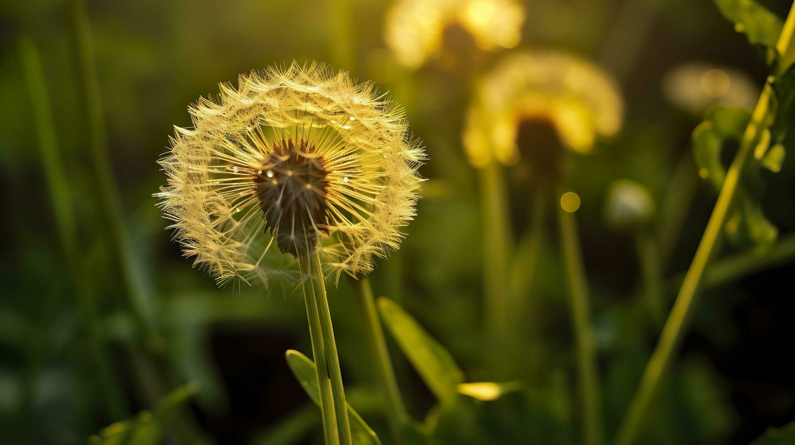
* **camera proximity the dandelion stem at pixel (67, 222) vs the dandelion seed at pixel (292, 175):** dandelion seed
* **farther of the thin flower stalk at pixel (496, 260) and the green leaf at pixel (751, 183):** thin flower stalk
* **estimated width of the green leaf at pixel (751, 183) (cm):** 1.3
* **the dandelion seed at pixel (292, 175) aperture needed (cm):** 4.4
